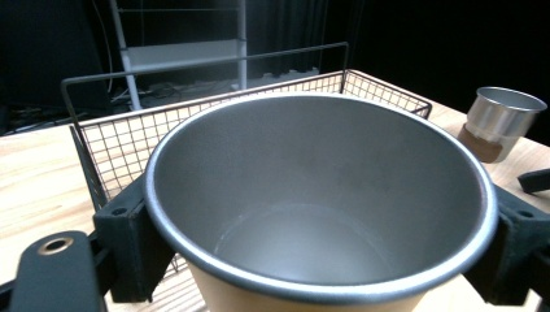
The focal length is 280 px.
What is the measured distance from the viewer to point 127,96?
6.081ft

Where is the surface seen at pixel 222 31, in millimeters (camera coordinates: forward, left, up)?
(1964, 369, 870)

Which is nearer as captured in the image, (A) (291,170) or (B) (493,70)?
(A) (291,170)

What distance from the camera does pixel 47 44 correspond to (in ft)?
4.317

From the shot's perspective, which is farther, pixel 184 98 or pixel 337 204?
pixel 184 98

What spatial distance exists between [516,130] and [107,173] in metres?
0.507

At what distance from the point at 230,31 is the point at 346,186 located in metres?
2.101

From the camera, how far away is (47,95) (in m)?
1.472

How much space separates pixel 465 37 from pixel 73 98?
6.035ft

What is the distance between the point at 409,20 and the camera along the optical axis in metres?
1.272

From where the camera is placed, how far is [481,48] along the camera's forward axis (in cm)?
104.7

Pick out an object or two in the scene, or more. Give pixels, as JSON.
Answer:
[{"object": "basket", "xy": [117, 142]}]

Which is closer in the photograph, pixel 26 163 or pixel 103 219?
pixel 103 219

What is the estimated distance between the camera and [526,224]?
6.1cm

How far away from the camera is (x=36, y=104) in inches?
59.71

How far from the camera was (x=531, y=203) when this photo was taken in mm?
328

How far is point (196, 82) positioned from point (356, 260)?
7.359 ft

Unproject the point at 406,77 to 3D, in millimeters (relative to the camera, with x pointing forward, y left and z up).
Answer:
(1357, -636, 382)
